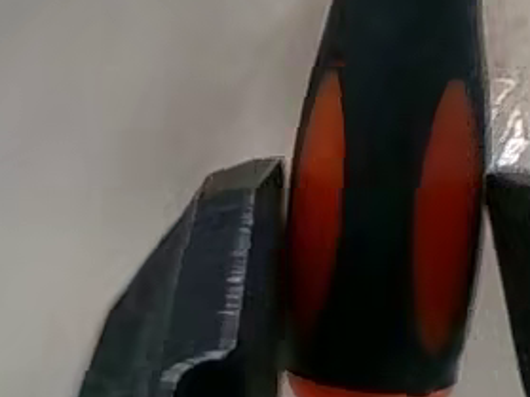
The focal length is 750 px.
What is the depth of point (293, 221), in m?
0.09
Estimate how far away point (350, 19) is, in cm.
9.4
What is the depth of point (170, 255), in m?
0.08
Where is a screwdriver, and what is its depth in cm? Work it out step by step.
Pixel: (390, 139)
Endpoints: (315, 61), (485, 76)
Size in the image = √((485 − 315)² + (76 − 61)²) = 171 px
True size ≈ 2.2 cm
Depth = focal length × true size ÷ size in the image = 750 × 2.2 ÷ 171 = 9.6 cm
